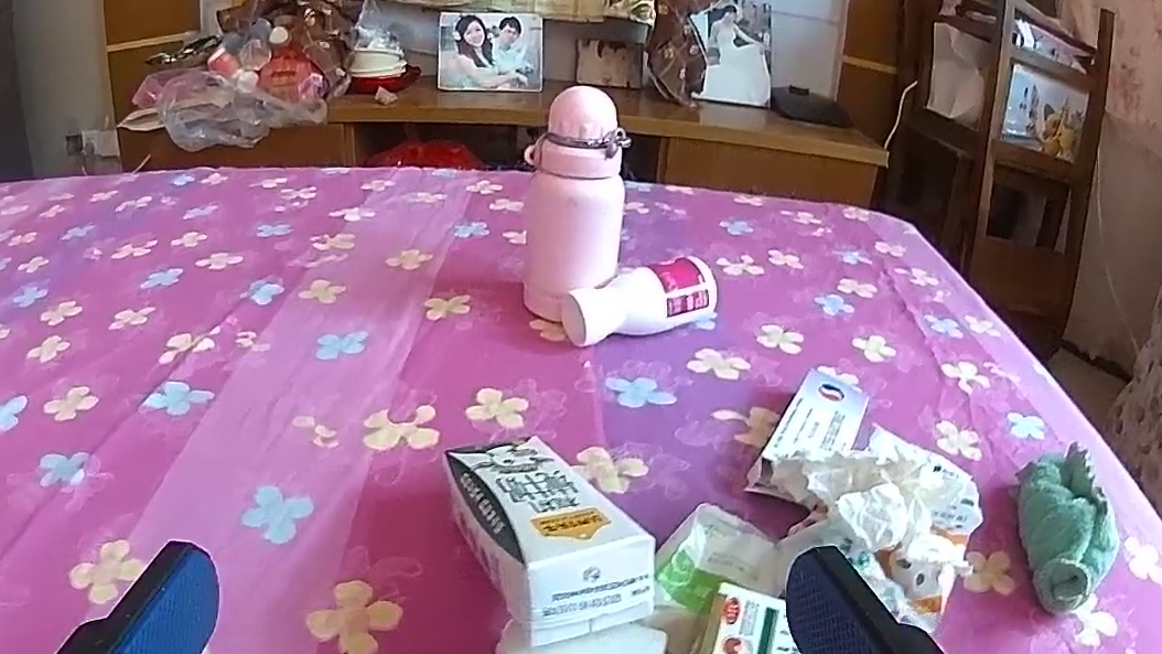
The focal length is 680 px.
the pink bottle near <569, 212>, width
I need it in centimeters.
6.8 cm

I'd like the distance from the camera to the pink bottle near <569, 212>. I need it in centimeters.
45.5 cm

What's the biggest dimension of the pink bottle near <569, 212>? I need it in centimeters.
14.3 cm

